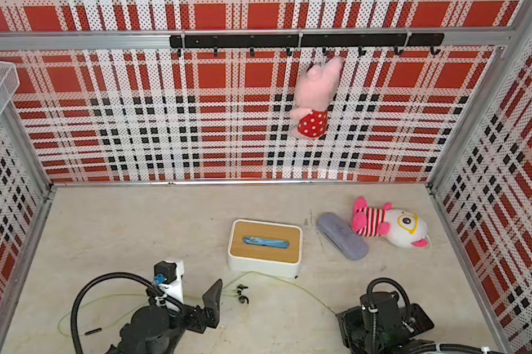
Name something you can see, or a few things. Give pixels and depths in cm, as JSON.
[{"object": "pink striped plush toy", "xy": [403, 228], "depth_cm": 102.5}, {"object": "grey glasses case", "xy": [336, 229], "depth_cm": 108.6}, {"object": "pink pig plush hanging", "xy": [314, 88], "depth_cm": 93.3}, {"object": "black hook rail", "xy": [397, 40], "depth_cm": 89.5}, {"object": "white tissue box wooden top", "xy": [255, 246], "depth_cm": 106.3}]
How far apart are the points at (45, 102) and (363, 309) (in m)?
0.902
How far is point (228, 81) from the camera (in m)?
1.030
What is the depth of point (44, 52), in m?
0.949
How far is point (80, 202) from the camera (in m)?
1.212
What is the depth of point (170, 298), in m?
0.676
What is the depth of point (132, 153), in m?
1.212
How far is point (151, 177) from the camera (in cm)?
127.6
